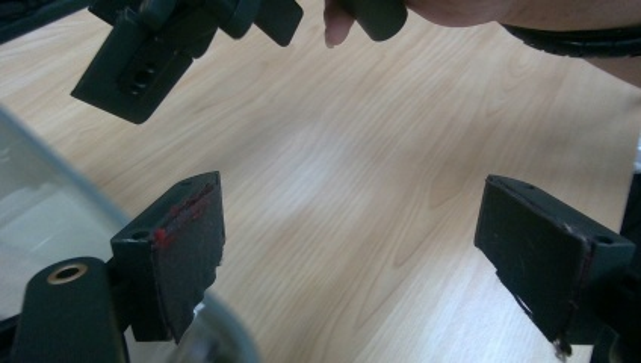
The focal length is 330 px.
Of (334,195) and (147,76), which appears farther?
(334,195)

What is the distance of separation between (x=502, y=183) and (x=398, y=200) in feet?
0.564

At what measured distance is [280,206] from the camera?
25.5cm

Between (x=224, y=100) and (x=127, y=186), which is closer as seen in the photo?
(x=127, y=186)

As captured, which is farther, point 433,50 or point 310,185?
point 433,50

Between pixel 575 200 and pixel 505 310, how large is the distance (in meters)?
0.121

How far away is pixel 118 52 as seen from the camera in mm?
105

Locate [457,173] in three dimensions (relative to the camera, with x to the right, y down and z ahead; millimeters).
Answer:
(116, -7, 277)

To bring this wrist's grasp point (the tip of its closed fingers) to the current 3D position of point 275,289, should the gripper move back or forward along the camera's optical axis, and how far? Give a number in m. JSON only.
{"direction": "forward", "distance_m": 0.105}

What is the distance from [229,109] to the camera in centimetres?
31.3

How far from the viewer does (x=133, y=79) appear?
0.111 m

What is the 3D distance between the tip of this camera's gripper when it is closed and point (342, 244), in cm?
13.1

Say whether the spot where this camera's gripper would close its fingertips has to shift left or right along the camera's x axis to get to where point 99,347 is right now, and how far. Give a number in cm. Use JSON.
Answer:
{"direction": "left", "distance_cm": 4.1}

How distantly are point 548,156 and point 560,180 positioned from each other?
1.03 inches

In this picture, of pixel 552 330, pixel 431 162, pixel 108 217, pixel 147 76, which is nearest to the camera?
pixel 552 330

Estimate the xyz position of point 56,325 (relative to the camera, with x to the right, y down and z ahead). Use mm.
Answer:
(-40, 22, 49)

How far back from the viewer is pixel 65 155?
277 mm

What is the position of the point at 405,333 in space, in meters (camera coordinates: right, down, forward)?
(0.054, 0.095, 0.206)

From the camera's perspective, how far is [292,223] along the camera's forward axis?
0.247m

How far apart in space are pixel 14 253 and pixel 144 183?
0.092 metres

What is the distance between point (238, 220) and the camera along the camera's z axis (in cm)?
24.7

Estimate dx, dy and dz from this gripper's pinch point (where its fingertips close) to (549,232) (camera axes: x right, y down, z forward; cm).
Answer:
(4.1, 0.4, -4.2)

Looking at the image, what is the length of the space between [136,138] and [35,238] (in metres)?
0.106

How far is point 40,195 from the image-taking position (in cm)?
25.1

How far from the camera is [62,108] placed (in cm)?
30.9

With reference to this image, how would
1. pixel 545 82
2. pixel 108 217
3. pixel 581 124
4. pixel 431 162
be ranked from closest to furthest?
pixel 108 217, pixel 431 162, pixel 581 124, pixel 545 82

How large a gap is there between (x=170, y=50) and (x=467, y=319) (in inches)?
8.75
